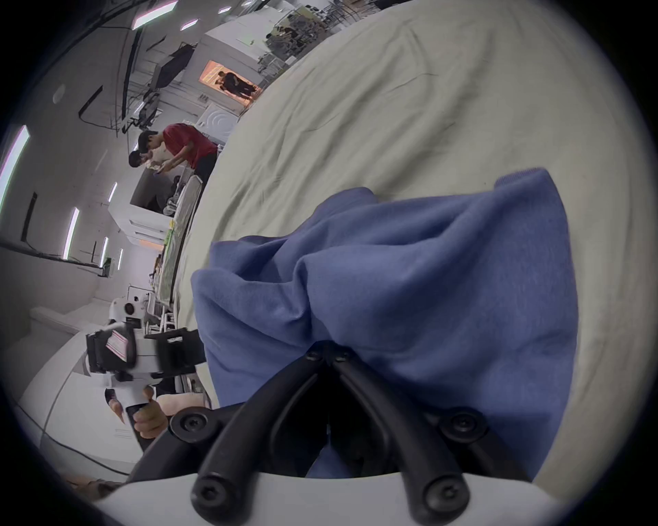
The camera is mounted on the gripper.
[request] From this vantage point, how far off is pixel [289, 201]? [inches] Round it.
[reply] 7 inches or so.
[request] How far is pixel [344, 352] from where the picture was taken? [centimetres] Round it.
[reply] It's 9 centimetres away.
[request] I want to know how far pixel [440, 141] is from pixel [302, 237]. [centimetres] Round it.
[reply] Looks like 10 centimetres.
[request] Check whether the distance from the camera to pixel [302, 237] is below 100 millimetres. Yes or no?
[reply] no
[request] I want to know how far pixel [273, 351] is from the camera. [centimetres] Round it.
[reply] It's roughly 11 centimetres from the lens.
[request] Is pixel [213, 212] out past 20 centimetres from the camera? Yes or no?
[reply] yes
